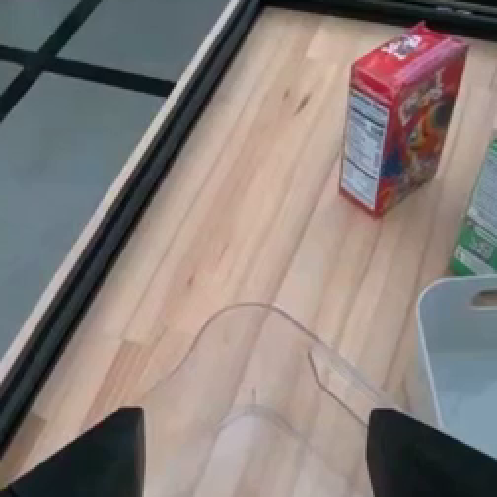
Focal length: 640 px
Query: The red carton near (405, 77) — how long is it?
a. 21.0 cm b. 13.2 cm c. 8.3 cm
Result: b
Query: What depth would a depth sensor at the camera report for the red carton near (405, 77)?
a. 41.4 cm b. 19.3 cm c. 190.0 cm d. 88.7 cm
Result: a
